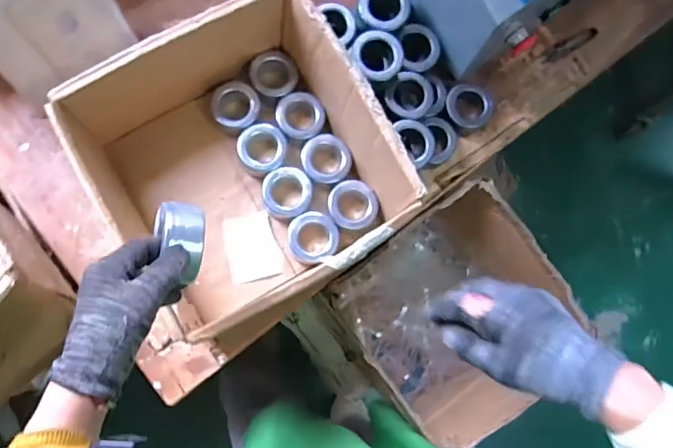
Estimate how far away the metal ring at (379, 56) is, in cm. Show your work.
Opposite edges: (349, 53), (403, 53)
Real span ≈ 7.0 cm
Span in the image = 403 - 349 = 54 px
Focal length ≈ 490 px
Distance from the camera = focal length · real span / span in the image = 490 · 7.0 / 54 = 63.5 cm
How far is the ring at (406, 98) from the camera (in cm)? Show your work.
Opposite edges: (383, 95), (435, 95)
Real span ≈ 7.0 cm
Span in the image = 435 - 383 = 52 px
Distance from the camera = focal length · real span / span in the image = 490 · 7.0 / 52 = 66.0 cm
